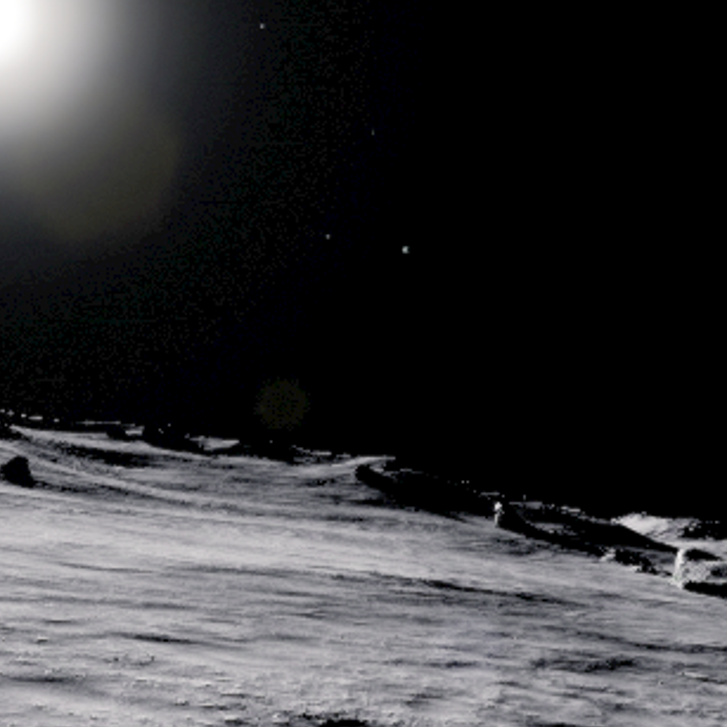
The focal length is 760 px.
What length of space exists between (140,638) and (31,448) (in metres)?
78.5

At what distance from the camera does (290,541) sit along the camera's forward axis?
95.0 feet

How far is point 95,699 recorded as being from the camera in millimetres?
5064

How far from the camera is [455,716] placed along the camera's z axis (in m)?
6.19

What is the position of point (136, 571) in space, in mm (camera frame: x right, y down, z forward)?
(-4387, 4112, 14062)

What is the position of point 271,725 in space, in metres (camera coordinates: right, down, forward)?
(-0.67, 2.64, 5.06)

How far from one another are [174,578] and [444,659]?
645cm

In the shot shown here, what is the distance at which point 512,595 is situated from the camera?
20565 millimetres

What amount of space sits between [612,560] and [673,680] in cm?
4814

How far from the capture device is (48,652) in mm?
6393

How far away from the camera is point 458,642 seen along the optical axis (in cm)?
1108

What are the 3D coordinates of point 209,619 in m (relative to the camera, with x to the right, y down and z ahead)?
(-2.09, 3.52, 9.75)

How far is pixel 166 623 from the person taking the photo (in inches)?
350

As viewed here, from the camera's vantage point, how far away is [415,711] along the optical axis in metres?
6.15

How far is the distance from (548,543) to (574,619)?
50569 millimetres

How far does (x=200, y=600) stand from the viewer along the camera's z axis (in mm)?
11492

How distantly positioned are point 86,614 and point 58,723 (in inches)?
182
